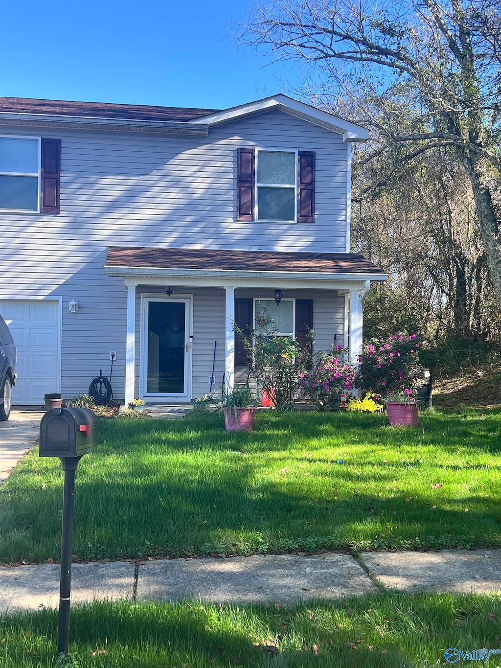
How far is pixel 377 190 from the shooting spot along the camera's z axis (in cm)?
1367

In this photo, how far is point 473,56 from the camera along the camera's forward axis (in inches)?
423

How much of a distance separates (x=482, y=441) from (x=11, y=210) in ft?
31.5

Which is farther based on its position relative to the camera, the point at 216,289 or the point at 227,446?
the point at 216,289

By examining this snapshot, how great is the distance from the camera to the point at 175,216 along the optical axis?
11.7 metres

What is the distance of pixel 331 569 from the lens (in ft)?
12.3

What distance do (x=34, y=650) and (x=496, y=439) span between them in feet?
21.9

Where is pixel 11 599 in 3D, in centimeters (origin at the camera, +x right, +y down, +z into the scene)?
(-140, 156, 326)

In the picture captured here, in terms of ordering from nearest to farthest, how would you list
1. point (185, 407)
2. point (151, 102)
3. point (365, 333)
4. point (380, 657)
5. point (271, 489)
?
point (380, 657), point (271, 489), point (185, 407), point (151, 102), point (365, 333)

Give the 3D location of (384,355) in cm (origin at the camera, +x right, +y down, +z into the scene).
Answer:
(234, 37, 970)

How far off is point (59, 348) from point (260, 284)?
4347 millimetres

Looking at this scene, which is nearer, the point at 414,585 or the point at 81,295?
the point at 414,585

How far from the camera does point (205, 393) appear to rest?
11617 millimetres

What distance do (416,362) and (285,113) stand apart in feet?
19.6

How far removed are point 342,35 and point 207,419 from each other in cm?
877

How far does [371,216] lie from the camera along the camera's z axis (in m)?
18.5

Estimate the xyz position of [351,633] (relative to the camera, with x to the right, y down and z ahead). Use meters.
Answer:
(0.51, 1.52, 2.83)

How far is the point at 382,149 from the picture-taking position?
536 inches

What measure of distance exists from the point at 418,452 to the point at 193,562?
3.87 m

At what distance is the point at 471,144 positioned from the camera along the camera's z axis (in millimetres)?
11242

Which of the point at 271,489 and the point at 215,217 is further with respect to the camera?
the point at 215,217

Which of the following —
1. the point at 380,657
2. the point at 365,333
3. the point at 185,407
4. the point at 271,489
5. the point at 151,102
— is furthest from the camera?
the point at 365,333

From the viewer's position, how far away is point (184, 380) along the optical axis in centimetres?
1158
